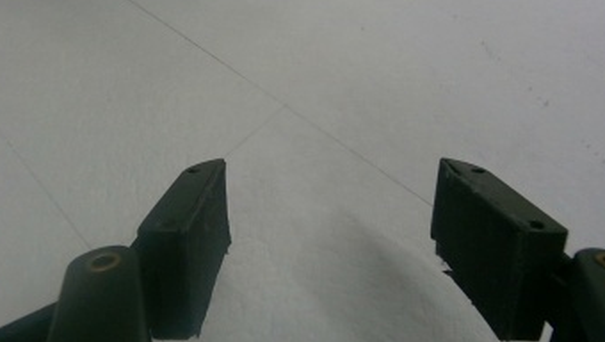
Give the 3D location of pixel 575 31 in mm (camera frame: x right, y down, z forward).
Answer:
(132, -67, 186)

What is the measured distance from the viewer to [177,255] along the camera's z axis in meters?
0.07

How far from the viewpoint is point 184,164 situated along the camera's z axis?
15.5 centimetres

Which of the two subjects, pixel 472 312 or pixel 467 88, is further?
pixel 467 88

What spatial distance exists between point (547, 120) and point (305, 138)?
0.328ft

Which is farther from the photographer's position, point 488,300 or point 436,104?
point 436,104

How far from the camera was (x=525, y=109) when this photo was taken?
16.3cm

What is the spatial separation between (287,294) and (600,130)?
140mm

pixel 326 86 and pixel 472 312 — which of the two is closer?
pixel 472 312

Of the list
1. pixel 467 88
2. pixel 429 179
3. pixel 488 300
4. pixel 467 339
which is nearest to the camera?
pixel 488 300

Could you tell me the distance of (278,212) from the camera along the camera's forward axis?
0.468ft

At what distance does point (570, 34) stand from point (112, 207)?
0.22 m

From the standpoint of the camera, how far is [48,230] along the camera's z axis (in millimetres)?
142

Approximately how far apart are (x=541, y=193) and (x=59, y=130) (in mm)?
197

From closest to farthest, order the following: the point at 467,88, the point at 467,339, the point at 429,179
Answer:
the point at 467,339 < the point at 429,179 < the point at 467,88

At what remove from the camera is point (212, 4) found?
20.8cm

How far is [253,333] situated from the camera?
0.12 meters

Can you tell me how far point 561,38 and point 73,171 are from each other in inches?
8.95

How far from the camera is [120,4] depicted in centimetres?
21.2

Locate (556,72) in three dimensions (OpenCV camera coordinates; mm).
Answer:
(113, -44, 173)

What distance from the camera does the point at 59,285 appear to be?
0.13 meters

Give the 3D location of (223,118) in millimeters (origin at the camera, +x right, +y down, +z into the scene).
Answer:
(-34, -23, 166)
